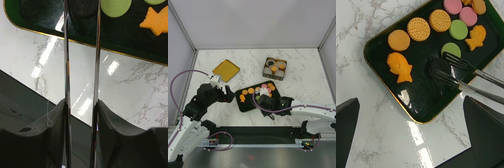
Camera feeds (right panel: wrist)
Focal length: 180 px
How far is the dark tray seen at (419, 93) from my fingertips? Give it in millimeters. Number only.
206
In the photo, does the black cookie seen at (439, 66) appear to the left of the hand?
no
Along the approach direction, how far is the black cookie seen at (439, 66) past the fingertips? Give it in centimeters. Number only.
17.8
